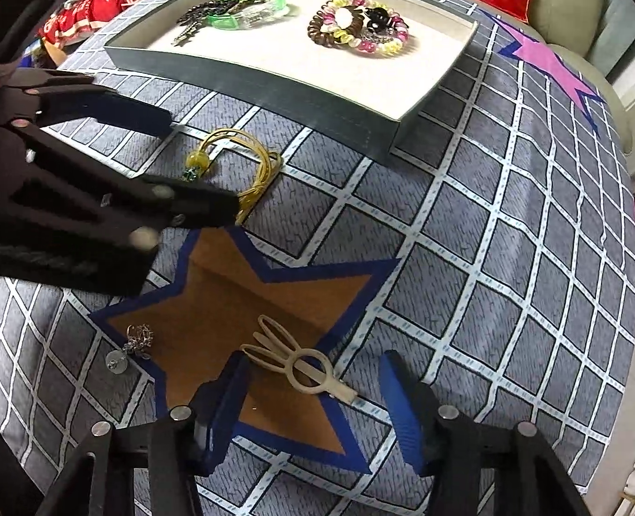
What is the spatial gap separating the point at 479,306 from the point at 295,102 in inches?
5.71

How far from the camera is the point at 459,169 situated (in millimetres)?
151

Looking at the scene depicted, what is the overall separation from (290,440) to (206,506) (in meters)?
0.065

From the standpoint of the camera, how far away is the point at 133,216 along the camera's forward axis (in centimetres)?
7.1

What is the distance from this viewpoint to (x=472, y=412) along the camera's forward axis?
0.371 ft

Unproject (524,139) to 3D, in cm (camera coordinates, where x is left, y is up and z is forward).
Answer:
(-15.6, 9.5, 16.1)

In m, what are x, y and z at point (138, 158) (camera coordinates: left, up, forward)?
(0.116, 0.069, 0.153)

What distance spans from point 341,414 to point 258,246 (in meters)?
0.088

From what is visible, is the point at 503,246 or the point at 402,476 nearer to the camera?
the point at 402,476

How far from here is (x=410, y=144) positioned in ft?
0.509

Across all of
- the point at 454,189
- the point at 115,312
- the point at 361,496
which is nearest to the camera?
the point at 361,496

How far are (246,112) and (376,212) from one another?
0.341ft

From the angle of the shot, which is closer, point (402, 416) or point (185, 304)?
point (402, 416)

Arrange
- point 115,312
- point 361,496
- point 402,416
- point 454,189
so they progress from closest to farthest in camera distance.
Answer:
point 402,416, point 361,496, point 115,312, point 454,189

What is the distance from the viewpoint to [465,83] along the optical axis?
0.177 metres

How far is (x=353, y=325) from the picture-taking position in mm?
126

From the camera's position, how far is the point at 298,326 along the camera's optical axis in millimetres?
125

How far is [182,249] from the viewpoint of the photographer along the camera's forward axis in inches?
5.32

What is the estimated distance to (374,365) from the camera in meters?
0.120

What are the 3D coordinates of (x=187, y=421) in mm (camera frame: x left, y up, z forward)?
(36, -44, 63)

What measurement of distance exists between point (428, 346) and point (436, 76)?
0.503 feet

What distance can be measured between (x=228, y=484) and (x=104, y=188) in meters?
0.139
